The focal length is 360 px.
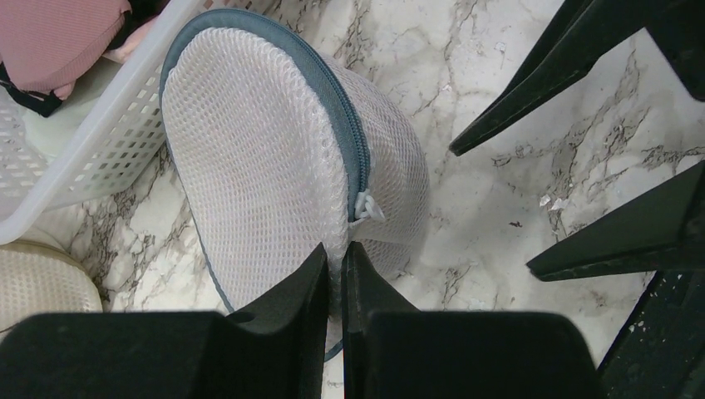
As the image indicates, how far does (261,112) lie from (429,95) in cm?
16.9

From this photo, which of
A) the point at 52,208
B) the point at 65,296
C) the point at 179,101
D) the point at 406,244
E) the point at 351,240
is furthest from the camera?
the point at 65,296

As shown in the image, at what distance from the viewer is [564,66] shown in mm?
99

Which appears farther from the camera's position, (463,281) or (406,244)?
(463,281)

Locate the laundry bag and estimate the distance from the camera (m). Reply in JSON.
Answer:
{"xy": [266, 150], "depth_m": 0.146}

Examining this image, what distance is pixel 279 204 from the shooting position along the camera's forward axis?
152 millimetres

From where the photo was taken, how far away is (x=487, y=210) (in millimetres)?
262

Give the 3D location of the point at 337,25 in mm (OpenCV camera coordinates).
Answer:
(-15, -145, 290)

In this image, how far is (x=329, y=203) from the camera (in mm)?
116

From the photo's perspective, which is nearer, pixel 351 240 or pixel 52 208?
pixel 351 240

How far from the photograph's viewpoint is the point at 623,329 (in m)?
0.24

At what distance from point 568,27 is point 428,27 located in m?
0.17

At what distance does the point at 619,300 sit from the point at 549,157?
108mm

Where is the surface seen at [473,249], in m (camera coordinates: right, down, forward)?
(0.086, 0.033, 0.263)

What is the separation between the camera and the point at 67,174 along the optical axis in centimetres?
21.3

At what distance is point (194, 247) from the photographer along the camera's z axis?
30.8 centimetres

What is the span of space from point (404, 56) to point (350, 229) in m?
0.20

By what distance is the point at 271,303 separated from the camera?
8.2 centimetres
